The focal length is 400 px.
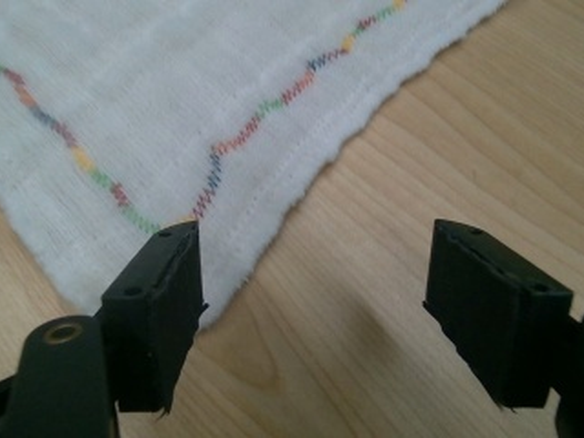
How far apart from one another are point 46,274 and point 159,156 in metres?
0.052

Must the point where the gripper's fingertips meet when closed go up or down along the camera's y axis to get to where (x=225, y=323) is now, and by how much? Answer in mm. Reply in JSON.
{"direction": "down", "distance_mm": 23}

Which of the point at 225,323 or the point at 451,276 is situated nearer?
the point at 451,276

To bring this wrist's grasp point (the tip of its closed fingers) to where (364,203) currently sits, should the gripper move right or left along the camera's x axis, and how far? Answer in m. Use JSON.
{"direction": "right", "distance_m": 0.019}

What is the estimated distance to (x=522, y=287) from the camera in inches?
2.68

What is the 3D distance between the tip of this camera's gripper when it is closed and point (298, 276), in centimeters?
1.7

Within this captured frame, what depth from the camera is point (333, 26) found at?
175mm

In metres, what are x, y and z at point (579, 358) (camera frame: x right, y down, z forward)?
(0.045, 0.022, 0.063)

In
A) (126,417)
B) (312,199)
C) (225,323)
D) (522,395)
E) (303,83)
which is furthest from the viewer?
(303,83)

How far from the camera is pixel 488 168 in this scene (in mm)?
151

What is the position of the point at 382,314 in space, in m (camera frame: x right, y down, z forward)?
(0.028, 0.030, 0.123)

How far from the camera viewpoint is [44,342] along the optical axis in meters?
0.060

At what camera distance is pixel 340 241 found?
132 millimetres

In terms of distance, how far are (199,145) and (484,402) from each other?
0.123m

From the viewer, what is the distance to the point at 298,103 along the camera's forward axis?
0.508 ft

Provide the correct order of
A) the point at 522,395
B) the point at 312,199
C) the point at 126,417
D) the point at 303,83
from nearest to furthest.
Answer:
the point at 522,395 → the point at 126,417 → the point at 312,199 → the point at 303,83

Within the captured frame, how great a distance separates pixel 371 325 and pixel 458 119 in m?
0.092

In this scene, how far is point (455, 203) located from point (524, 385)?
8.2cm

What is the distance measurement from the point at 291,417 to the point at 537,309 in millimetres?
71

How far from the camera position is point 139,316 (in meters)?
0.064

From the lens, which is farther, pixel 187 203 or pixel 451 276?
pixel 187 203

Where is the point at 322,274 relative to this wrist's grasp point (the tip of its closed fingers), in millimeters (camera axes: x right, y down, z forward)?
(4, 9, 14)

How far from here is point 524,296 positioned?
6.7 cm

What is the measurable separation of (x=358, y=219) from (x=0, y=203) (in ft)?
0.388

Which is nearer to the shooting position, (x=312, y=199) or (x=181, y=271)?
(x=181, y=271)

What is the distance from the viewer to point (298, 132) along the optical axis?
149 mm

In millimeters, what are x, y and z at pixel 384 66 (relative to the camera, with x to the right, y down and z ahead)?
(39, -64, 167)
